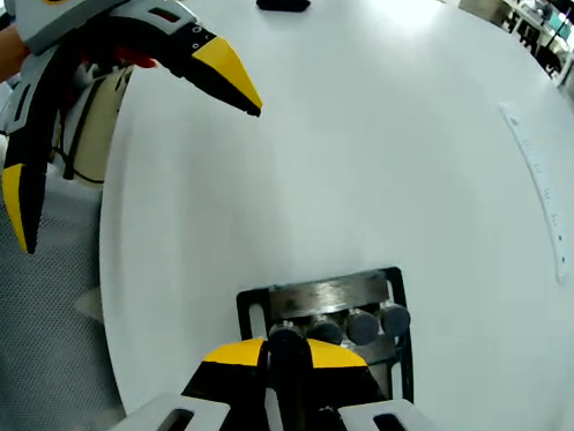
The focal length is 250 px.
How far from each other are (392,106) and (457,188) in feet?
0.39

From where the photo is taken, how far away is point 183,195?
21.8cm

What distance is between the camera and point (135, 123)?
250 mm

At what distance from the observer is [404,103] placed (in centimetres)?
25.1

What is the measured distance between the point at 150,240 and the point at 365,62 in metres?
0.34

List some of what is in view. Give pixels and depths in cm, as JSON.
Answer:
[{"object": "dark rubber stopper", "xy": [285, 349], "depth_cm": 11.4}]

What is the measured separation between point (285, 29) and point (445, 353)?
1.514 ft

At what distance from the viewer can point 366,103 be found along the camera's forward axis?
0.25 metres

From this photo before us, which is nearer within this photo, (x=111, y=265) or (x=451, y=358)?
(x=451, y=358)

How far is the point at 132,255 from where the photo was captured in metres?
0.20

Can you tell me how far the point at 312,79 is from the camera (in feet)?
0.86

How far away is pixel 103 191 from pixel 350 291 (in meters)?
0.27

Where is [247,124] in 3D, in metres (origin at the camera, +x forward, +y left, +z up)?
(0.241, 0.040, 0.095)

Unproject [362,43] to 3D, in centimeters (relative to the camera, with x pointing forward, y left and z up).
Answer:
(29.0, -11.4, 25.9)

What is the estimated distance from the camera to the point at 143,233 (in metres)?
0.21

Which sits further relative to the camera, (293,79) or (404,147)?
(293,79)

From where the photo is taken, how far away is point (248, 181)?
221 mm

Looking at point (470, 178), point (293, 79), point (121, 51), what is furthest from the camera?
point (293, 79)
